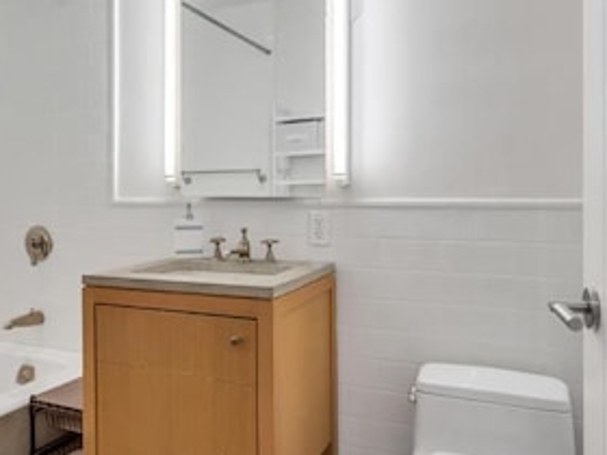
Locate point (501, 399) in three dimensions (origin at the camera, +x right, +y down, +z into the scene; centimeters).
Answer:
(53, 46, 162)

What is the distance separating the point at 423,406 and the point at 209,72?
4.48ft

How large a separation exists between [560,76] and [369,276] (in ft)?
2.80

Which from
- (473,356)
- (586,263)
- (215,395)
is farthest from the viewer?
(473,356)

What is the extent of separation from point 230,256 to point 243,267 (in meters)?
0.08

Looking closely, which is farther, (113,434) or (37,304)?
(37,304)

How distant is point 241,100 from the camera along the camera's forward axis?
2.05 meters

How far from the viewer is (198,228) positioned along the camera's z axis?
2.08 meters

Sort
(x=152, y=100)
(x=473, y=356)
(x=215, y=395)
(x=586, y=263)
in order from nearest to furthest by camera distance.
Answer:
(x=586, y=263) < (x=215, y=395) < (x=473, y=356) < (x=152, y=100)

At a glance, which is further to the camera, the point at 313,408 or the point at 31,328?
the point at 31,328

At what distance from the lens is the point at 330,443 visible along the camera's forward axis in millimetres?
1990

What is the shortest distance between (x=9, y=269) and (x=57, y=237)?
351 millimetres

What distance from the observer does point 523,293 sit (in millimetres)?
1787

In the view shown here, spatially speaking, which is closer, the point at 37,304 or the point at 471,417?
the point at 471,417

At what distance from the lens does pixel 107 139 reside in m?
2.29

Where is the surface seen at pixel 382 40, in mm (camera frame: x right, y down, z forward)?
(261, -652, 1898)

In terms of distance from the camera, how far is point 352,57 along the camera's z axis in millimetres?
1932

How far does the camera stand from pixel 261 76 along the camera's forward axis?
2.02m

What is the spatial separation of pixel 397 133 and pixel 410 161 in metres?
0.11

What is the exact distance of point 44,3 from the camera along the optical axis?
238cm

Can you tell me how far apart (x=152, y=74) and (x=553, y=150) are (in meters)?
1.50

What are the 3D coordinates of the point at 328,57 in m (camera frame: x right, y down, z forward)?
(0.08, -0.60, 1.90)

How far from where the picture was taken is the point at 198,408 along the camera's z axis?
5.12 ft
